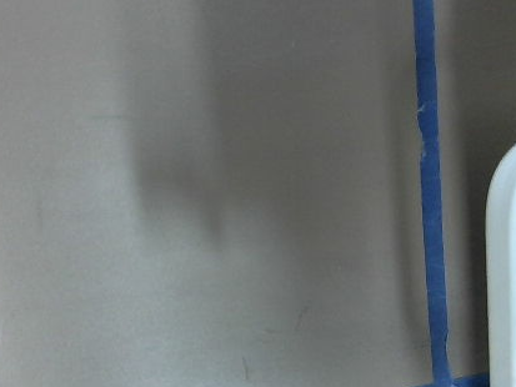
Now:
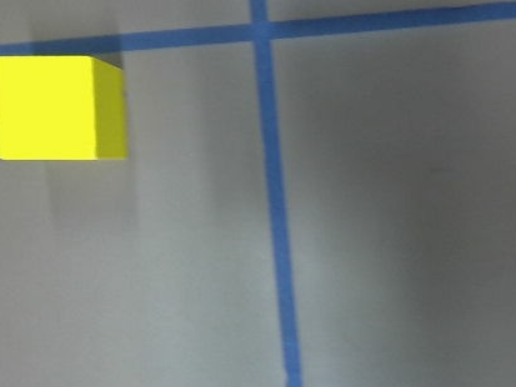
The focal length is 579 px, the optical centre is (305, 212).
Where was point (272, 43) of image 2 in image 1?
out of view
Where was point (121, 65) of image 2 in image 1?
out of view
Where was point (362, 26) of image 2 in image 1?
out of view
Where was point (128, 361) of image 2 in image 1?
out of view
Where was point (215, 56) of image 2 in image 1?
out of view
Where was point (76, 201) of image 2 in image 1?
out of view
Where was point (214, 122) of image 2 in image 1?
out of view
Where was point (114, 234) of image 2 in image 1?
out of view
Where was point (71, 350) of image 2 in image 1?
out of view
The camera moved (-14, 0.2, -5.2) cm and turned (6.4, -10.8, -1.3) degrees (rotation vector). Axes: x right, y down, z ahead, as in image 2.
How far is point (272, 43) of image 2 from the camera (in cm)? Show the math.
In image 1: out of view, so can't triangulate
Estimated depth ≈ 32.2 cm
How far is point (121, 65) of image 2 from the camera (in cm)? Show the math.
In image 1: out of view, so can't triangulate
Estimated depth ≈ 32.6 cm
